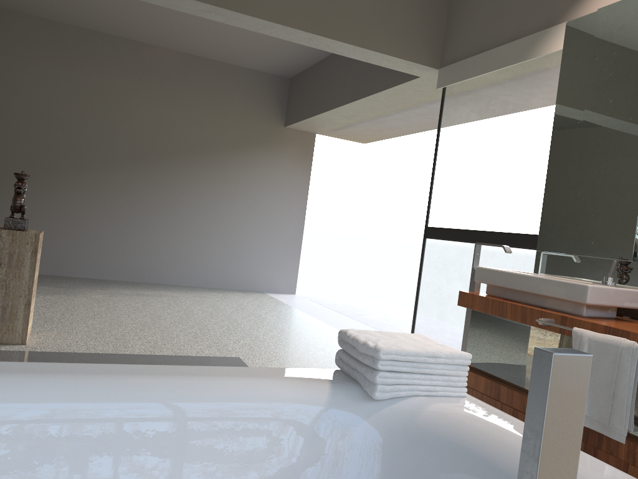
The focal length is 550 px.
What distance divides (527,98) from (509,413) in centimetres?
744

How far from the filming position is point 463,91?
397 inches

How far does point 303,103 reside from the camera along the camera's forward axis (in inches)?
279

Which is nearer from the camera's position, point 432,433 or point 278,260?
point 432,433

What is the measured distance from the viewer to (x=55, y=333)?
3.82 meters

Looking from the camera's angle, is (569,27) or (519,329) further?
(569,27)

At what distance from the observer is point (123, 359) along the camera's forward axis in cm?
339

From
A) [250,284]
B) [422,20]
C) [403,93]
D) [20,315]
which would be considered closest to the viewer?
[20,315]

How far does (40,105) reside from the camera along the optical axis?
6.51m

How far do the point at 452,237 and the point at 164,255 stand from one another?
170 inches

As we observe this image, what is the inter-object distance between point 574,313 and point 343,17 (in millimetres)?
2633

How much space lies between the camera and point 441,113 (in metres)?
4.38

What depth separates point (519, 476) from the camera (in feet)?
1.03

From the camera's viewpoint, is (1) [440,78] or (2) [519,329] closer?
(2) [519,329]

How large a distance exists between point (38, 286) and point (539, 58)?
303 inches

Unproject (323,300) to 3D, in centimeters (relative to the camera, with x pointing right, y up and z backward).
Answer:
(6, -92, -766)

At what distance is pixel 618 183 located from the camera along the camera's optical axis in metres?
2.74

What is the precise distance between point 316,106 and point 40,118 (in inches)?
128

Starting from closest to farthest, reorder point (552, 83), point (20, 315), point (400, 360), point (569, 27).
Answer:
point (400, 360) < point (569, 27) < point (20, 315) < point (552, 83)

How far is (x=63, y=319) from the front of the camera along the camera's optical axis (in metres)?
4.32

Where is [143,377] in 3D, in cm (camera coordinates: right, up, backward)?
(-45, -37, -141)

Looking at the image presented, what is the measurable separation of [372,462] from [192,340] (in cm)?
291

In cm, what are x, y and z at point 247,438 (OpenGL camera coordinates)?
(-19, -53, -143)
